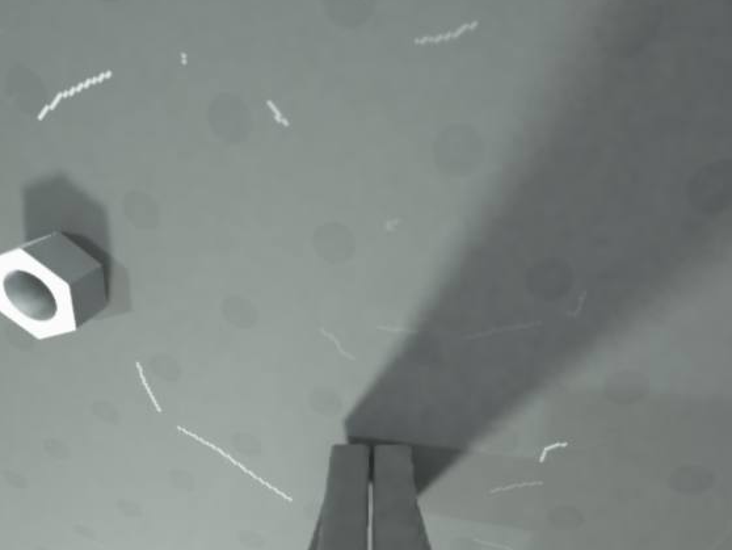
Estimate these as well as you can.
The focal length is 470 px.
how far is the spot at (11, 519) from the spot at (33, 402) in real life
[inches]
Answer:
approx. 2.6 in
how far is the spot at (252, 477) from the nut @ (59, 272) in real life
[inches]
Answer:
approx. 2.8 in
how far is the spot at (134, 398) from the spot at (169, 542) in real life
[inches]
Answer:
approx. 2.4 in
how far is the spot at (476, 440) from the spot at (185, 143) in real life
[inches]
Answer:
approx. 3.4 in
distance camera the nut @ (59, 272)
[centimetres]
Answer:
approx. 9.7 cm
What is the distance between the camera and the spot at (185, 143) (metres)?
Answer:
approx. 0.088 m
